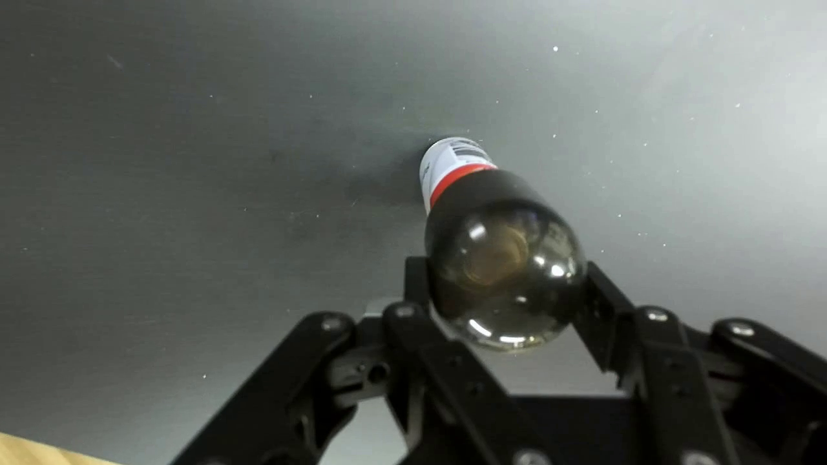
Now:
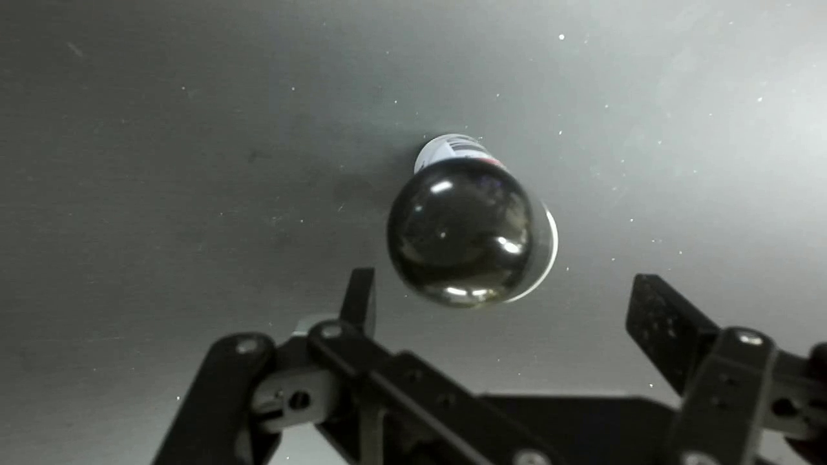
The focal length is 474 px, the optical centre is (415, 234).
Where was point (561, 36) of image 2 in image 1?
[555, 48]
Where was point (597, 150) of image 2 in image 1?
[588, 152]
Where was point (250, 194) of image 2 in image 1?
[271, 191]
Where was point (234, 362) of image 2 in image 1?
on the gripper
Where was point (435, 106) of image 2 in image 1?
[440, 111]
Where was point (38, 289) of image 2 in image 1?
[80, 276]
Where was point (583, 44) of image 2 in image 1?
[575, 55]
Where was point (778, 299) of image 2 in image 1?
[755, 288]
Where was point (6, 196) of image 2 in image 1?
[51, 193]
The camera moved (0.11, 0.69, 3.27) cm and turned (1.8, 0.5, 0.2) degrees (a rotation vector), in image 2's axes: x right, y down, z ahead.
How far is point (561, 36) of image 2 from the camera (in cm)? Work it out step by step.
In image 1: (555, 48)
Lens distortion: small
With the camera's turn undone = (555, 48) rotated by (-1.8, -0.5, -0.2) degrees = (548, 65)
Disparity in y = 65 - 36 = 29 px
Pixels from centre = 65 - 234 = -169 px
Depth = (focal length * move down - pixels from centre * move ahead) / disparity = (474 * 0.69 - (-169) * 3.27) / 29 = (327.06 - (-552.63)) / 29 = 879.69 / 29 = 30.3 cm
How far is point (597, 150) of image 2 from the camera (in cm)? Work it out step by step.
In image 1: (588, 152)
Lens distortion: small
With the camera's turn undone = (588, 152) rotated by (-1.8, -0.5, -0.2) degrees = (582, 167)
Disparity in y = 167 - 150 = 17 px
Pixels from centre = 167 - 234 = -67 px
Depth = (focal length * move down - pixels from centre * move ahead) / disparity = (474 * 0.69 - (-67) * 3.27) / 17 = (327.06 - (-219.09)) / 17 = 546.15 / 17 = 32.1 cm
